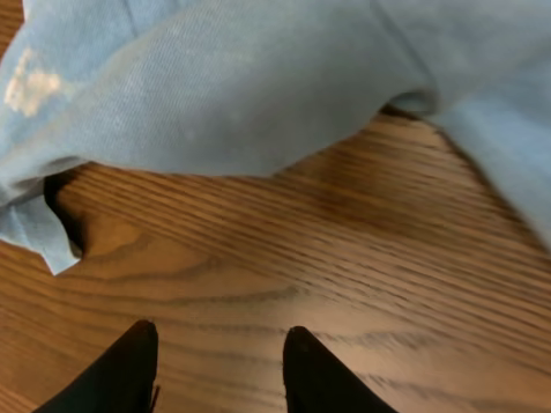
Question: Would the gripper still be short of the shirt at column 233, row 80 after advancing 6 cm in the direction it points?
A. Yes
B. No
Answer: B. No

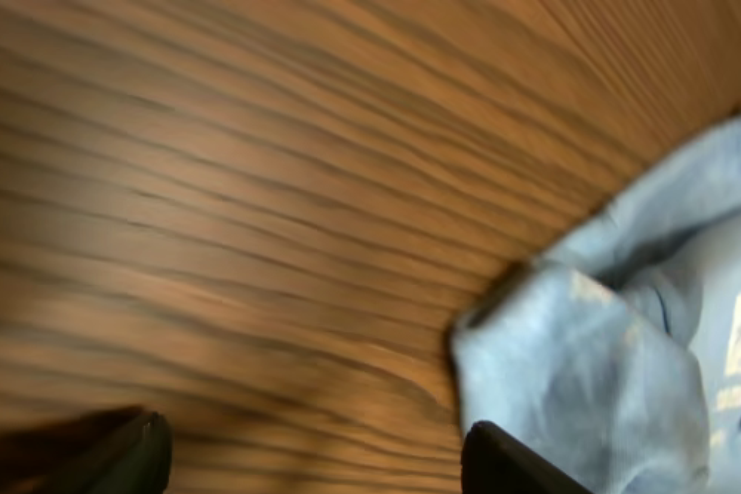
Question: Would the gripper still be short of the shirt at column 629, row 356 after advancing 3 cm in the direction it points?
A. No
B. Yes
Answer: B. Yes

